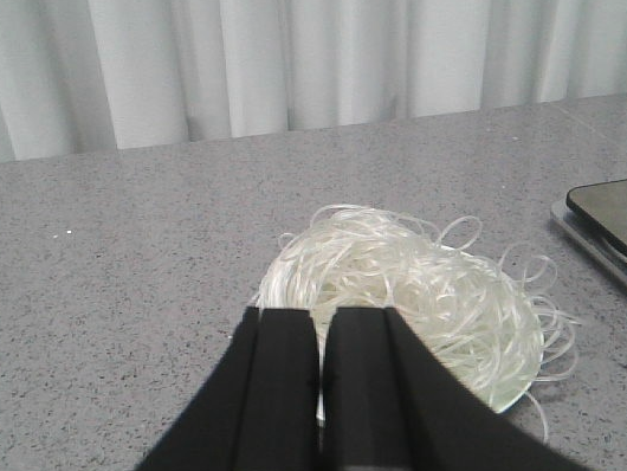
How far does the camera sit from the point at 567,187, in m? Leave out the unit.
0.547
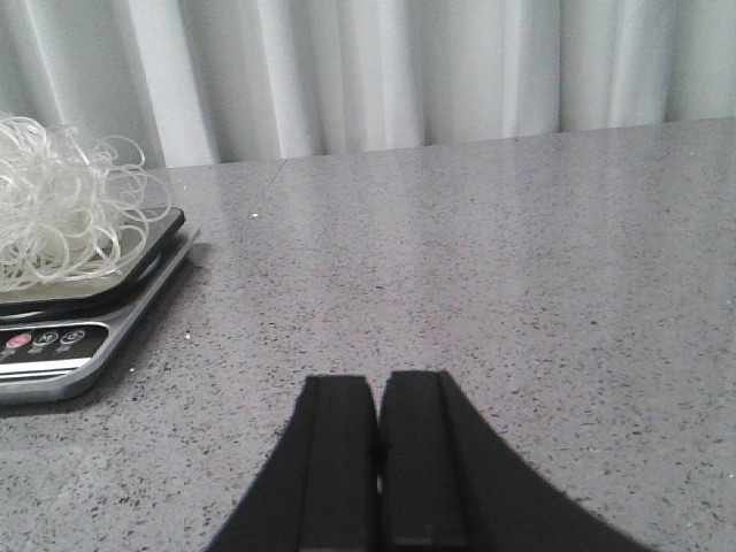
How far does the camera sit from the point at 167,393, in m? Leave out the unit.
0.282
